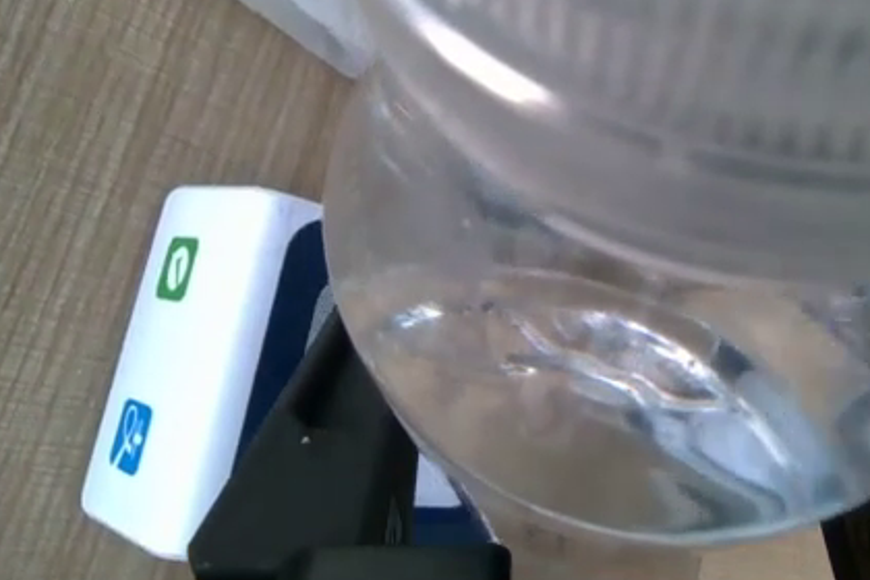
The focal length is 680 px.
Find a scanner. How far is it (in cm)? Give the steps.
Location: (185, 398)
Endpoints: (162, 558), (266, 189)
Apparent span = sqrt((266 - 162)^2 + (558 - 189)^2) = 383 px
Physical span ≈ 9.4 cm
Distance = focal length * physical span / apparent span = 680 * 9.4 / 383 = 16.7 cm
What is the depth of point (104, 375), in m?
0.197
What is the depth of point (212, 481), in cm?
16.8
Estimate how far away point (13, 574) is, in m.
0.180
